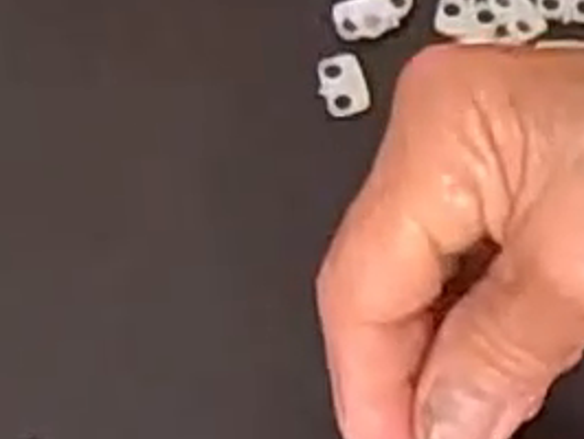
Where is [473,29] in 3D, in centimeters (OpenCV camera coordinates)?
(5.4, -5.6, 41.9)

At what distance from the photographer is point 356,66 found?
0.419 m

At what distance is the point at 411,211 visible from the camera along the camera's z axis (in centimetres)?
26.0

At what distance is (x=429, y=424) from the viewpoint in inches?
11.03

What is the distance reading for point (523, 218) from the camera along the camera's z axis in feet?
0.834

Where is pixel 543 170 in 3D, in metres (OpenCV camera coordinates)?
(0.045, -0.009, 0.250)

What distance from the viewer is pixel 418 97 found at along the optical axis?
0.255 meters

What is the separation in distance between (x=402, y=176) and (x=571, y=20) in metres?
0.179

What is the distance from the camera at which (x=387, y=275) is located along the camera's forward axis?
0.264 meters

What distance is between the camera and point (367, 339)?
0.270 metres

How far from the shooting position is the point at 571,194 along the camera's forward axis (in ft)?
0.817

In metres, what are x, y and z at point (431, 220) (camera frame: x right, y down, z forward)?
(0.026, 0.000, 0.259)

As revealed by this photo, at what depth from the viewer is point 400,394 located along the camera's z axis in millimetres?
278
